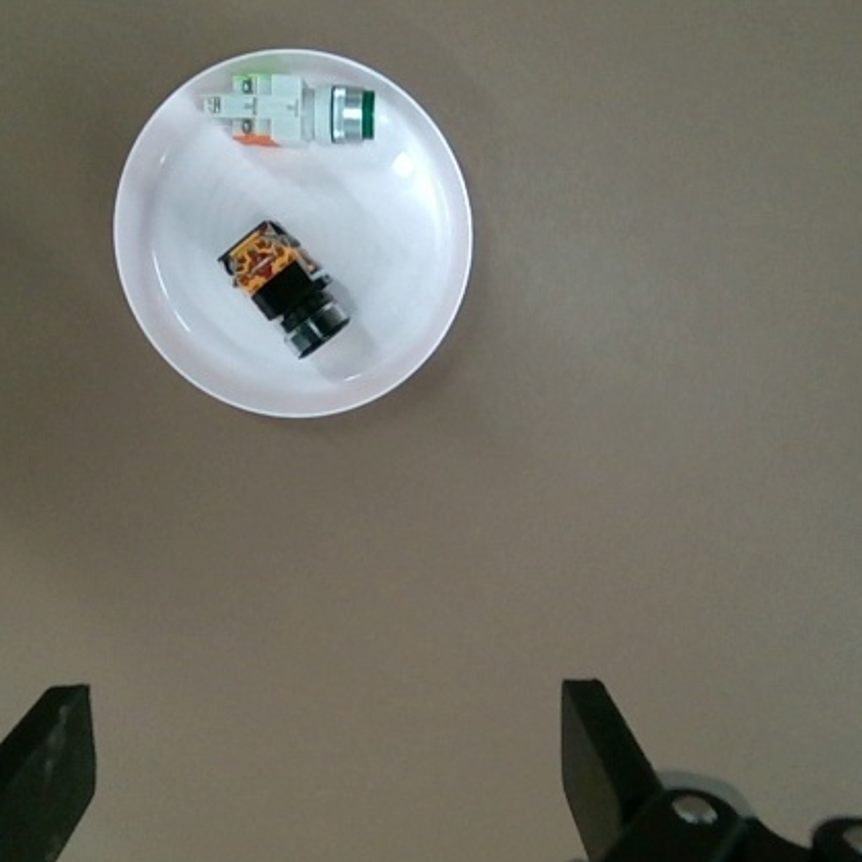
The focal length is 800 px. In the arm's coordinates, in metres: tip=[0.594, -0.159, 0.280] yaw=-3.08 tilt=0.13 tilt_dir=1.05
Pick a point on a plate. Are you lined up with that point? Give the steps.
Plate: at (377, 208)
Going straight down, the gripper lands at: (391, 400)
Offset right in the image ≈ -0.006 m
Offset up in the image ≈ 0.102 m
Image right, in the arm's axes = (cos(yaw), sin(yaw)) = (cos(-3.08), sin(-3.08)) = (-0.998, -0.062)
Image up, in the arm's axes = (-sin(yaw), cos(yaw)) = (0.062, -0.998)
Move = offset right × image right + offset up × image up = -0.006 × (-0.998, -0.062) + 0.102 × (0.062, -0.998) = (0.012, -0.101) m
Target = tip + move = (0.594, -0.159) + (0.012, -0.101) = (0.606, -0.260) m
Distance to move = √(0.012² + (-0.101)²) = 0.102 m
Lined up (within 0.02 m)? 0.102 ≥ 0.02, so no
